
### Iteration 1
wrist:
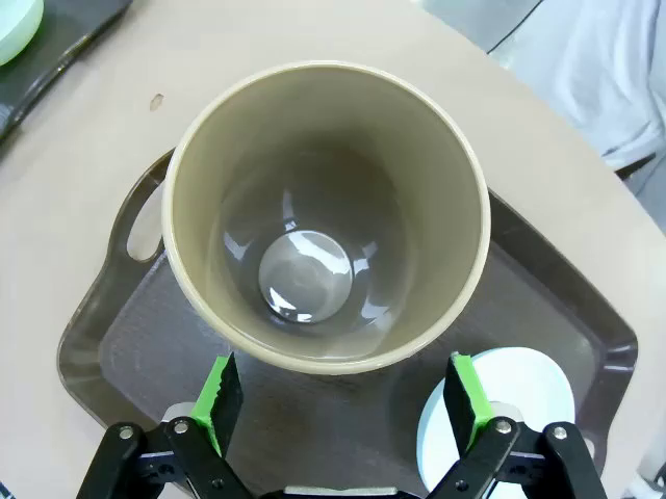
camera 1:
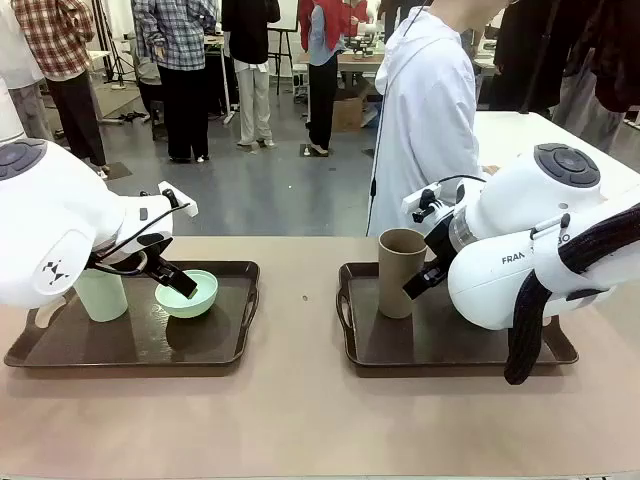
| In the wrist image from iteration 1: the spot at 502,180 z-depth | 11.2 inches |

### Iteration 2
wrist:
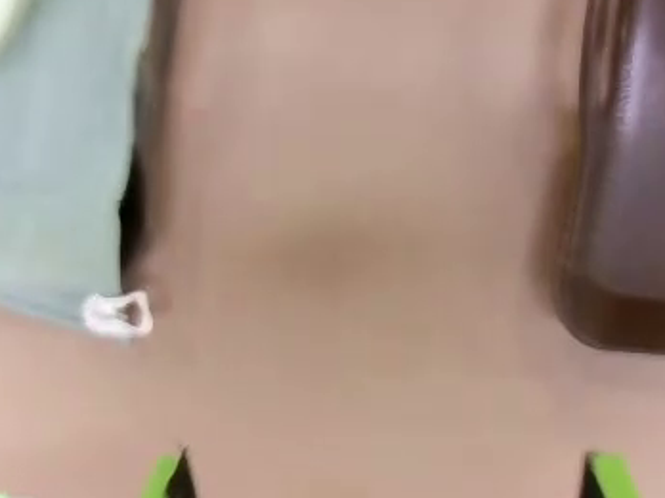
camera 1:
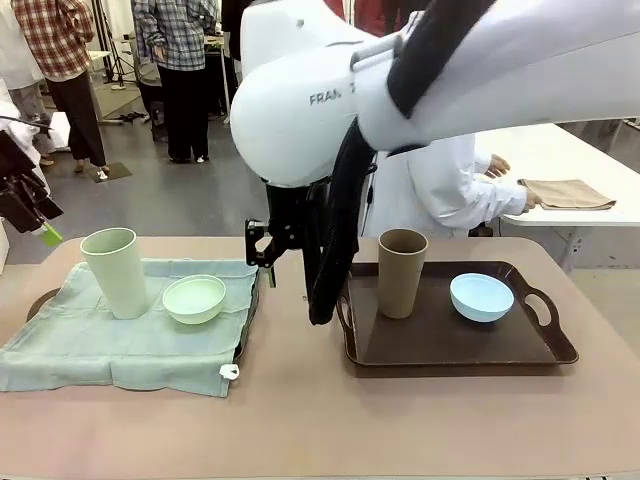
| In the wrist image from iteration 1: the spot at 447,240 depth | 4.6 inches |
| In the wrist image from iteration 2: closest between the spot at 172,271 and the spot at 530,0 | the spot at 530,0 |
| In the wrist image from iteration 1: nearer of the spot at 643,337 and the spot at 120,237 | the spot at 120,237 |
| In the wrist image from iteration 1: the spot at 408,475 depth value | 9.2 inches |
